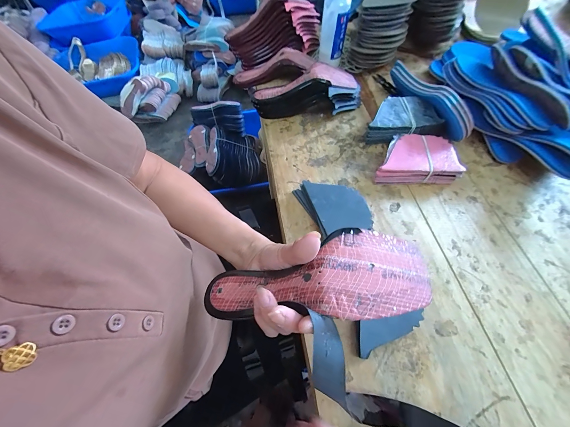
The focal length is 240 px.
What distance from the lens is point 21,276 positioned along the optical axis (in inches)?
5.93

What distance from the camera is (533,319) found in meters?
0.327

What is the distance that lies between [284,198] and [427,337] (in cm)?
29.3

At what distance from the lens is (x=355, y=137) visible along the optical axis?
50.5 centimetres

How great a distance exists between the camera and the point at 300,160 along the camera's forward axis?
48.3 centimetres

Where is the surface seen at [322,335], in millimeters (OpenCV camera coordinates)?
(30, 95, 189)

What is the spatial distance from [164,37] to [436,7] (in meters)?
1.830

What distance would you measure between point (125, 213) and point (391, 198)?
1.297 ft

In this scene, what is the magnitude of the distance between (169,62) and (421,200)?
72.38 inches

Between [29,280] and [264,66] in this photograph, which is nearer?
[29,280]

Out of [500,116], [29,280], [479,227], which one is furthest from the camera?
[500,116]

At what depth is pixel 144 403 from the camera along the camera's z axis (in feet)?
0.638

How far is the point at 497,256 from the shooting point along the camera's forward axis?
0.373 metres

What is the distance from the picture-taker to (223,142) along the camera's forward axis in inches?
41.14

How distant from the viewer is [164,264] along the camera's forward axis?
0.728 feet

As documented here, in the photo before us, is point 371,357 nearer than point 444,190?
Yes

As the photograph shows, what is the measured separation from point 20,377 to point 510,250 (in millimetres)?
558

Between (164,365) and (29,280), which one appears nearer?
(29,280)

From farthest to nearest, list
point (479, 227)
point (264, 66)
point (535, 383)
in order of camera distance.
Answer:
point (264, 66), point (479, 227), point (535, 383)

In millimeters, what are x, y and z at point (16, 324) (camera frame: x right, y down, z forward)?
(-160, 66, 144)

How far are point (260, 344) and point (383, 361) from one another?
19.2 centimetres

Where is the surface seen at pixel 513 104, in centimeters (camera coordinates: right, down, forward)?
(42.3, -20.2, 44.7)

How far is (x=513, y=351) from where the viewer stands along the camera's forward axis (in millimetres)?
311
